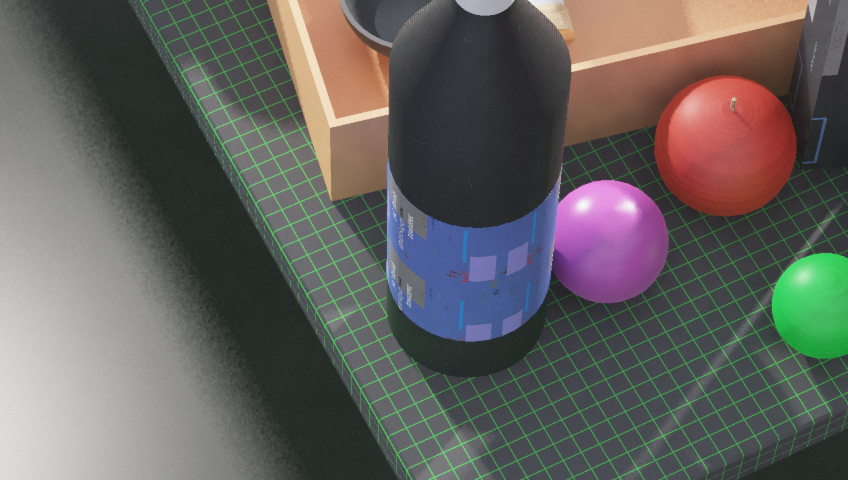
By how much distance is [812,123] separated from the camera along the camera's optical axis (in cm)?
162.7

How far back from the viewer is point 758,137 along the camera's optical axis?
159.9cm

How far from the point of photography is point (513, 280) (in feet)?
4.982

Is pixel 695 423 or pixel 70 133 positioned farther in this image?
pixel 70 133

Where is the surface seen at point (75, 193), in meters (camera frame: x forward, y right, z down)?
(2.615, -0.309, -0.041)

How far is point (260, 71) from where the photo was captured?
1698 mm

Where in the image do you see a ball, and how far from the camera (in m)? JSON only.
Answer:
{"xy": [814, 305], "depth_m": 1.563}

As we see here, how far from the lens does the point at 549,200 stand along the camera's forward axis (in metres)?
1.481

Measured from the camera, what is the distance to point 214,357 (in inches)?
99.67

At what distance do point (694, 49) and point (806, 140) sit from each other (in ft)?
0.271

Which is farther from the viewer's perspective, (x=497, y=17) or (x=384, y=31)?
(x=384, y=31)

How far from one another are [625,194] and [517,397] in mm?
124

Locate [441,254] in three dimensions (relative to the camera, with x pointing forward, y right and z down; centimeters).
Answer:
(149.2, 0.9, 0.7)

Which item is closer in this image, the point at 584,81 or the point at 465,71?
the point at 465,71

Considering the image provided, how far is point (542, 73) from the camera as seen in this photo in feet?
4.576

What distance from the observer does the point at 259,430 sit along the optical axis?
2496 mm

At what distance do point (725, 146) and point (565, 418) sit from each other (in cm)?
17.1

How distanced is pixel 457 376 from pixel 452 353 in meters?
0.025
